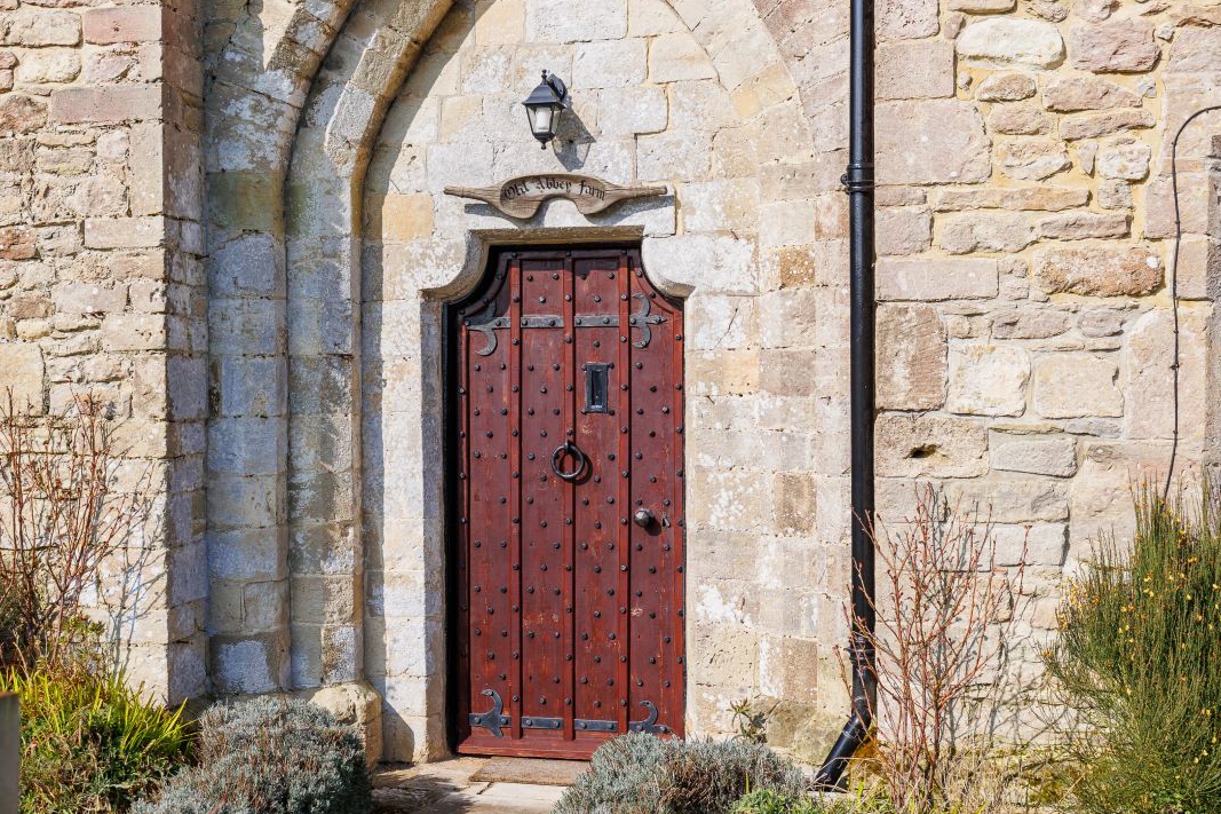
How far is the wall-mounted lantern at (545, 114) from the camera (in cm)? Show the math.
Endpoints: (564, 83), (532, 134)
True size ≈ 25.3 cm
Size in pixels = √((564 - 532)² + (134 - 83)²) = 60 px
Focal length ≈ 1450 px
Distance = focal length × true size / size in pixels = 1450 × 25.3 / 60 = 611.4 cm
